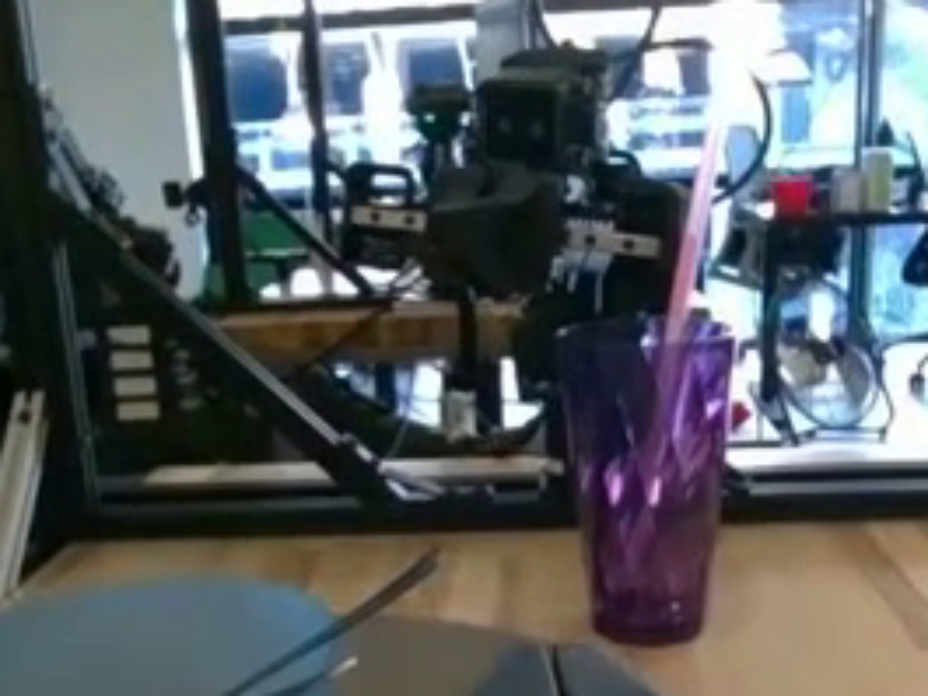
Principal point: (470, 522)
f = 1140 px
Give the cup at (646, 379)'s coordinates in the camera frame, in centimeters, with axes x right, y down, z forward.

(8.7, -6.1, 53.9)

